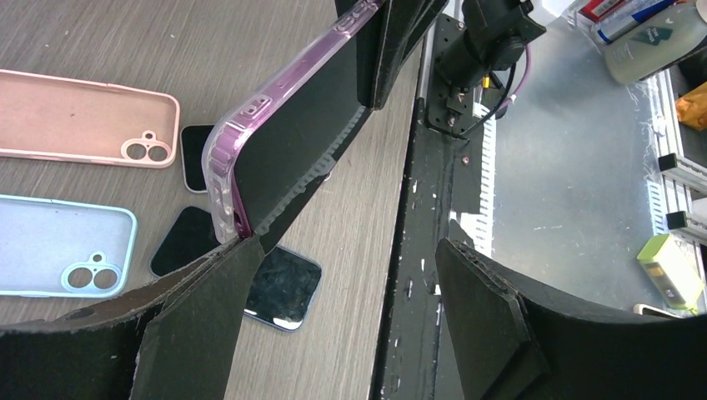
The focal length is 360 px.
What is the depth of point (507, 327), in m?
0.085
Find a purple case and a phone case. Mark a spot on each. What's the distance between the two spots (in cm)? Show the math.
Purple case: pixel (232, 132), depth: about 11.0 cm
Phone case: pixel (65, 237), depth: about 29.3 cm
Difference across the image: about 20.6 cm
Depth difference = 29.3 - 11.0 = 18.3 cm
Distance = sqrt(difference across the image^2 + depth difference^2) = sqrt(20.6^2 + 18.3^2) = 27.6 cm
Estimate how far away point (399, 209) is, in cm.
43.6
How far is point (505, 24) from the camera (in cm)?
38.5
